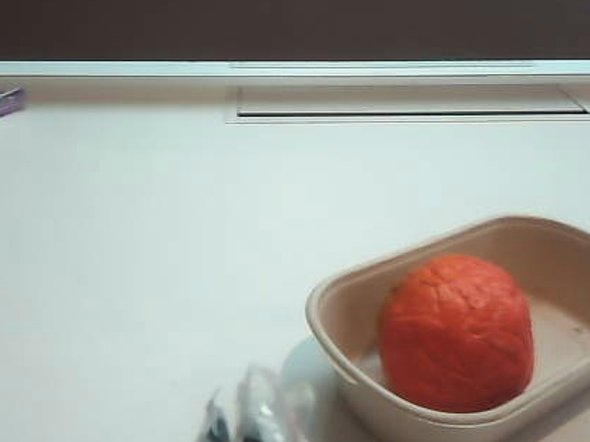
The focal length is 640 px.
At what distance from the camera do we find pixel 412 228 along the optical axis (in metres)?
0.477

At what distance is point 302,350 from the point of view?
1.191 feet

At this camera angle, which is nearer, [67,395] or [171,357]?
[67,395]

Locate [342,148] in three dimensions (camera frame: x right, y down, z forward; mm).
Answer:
(45, -68, 603)

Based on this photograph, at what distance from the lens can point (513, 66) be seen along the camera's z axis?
80.3 centimetres

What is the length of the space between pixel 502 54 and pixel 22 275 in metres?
0.598

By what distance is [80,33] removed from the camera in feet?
2.429

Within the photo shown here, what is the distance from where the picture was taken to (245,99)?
28.43 inches

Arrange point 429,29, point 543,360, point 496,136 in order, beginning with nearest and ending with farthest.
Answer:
point 543,360 < point 496,136 < point 429,29

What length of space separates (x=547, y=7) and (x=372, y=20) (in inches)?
7.96

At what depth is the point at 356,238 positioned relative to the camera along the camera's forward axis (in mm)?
465

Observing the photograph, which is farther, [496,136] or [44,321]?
[496,136]

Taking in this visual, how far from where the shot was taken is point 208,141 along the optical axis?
0.615m

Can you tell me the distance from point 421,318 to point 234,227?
0.715 ft

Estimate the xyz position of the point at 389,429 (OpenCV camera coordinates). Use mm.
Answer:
(41, 89, 284)

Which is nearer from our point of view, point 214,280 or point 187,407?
point 187,407

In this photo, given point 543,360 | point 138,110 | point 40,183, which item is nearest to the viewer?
point 543,360

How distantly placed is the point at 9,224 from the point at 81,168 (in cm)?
10.0

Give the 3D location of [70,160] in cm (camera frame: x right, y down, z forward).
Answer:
(-20.1, -5.4, 57.7)

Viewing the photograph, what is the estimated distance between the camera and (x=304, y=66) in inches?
31.29

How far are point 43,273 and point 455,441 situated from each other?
11.16 inches

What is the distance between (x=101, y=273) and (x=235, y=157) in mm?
196

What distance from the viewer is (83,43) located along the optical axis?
0.748m
